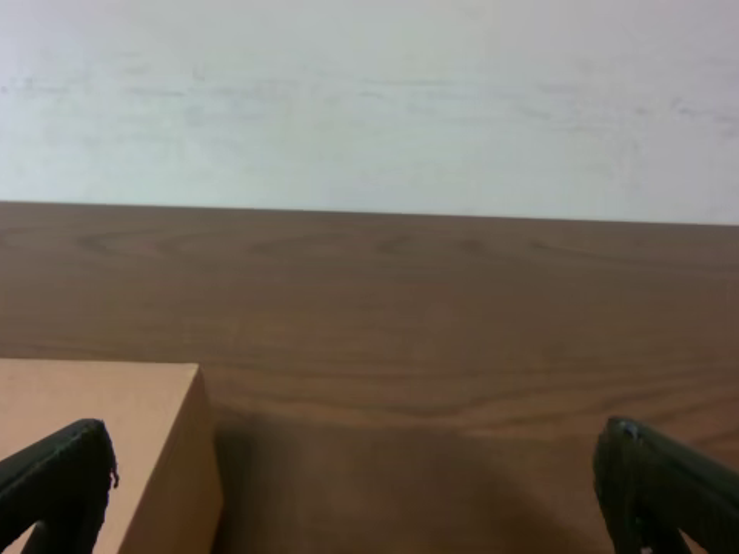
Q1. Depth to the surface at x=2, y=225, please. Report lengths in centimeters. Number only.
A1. 55.7

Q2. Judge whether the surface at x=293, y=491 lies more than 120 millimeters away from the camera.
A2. Yes

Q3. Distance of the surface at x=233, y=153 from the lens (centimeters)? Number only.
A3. 59.1

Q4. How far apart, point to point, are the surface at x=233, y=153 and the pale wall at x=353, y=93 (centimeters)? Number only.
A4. 16.0

